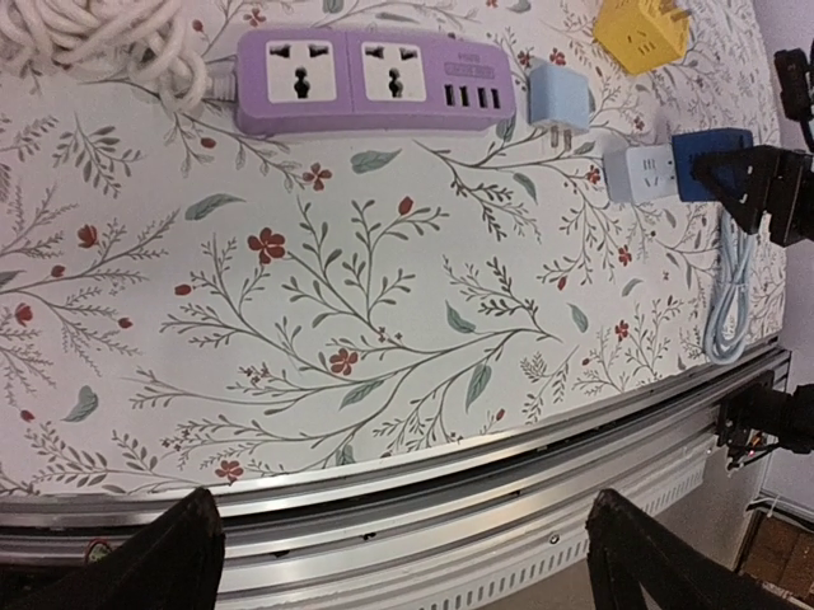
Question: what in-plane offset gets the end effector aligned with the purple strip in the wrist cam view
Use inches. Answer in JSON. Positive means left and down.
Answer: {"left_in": 1, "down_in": -4}

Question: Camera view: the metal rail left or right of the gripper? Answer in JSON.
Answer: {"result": "right"}

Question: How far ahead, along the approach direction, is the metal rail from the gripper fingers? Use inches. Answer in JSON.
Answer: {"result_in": 6}

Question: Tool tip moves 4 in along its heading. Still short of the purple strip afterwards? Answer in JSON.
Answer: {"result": true}

